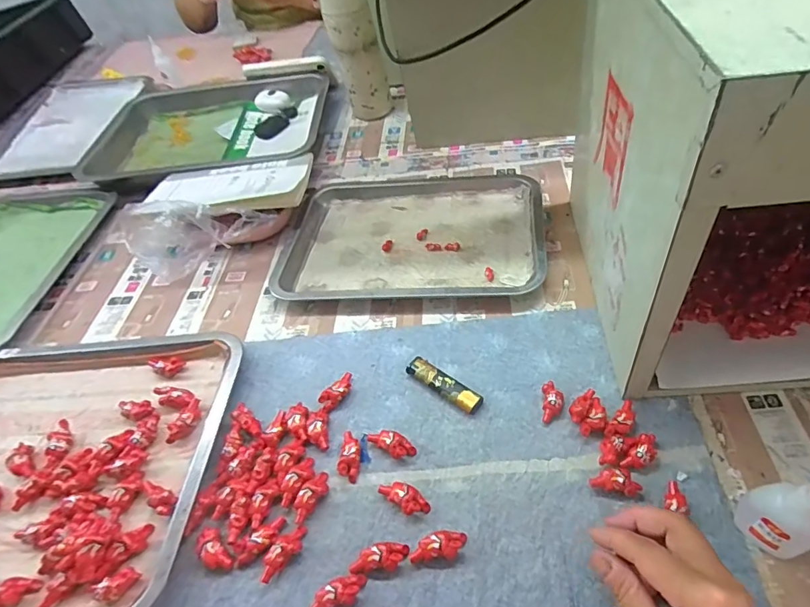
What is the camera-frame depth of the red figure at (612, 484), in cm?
36.5
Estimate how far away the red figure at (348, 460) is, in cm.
39.7
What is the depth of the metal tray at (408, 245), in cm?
57.1
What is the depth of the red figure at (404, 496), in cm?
37.1
